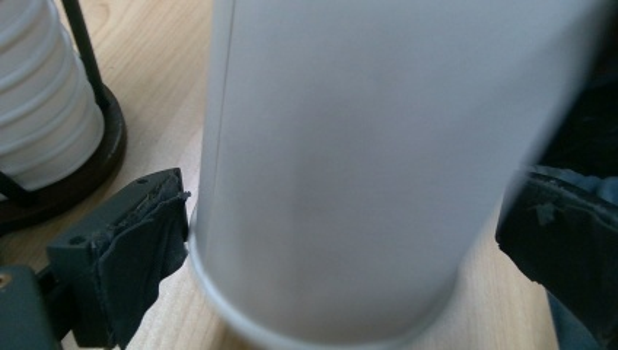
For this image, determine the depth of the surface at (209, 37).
252 mm.
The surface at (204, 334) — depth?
143 mm.
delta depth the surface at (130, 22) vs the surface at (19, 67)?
128 mm.
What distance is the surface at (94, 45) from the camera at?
220 mm.
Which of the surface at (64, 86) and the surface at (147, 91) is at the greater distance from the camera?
The surface at (147, 91).
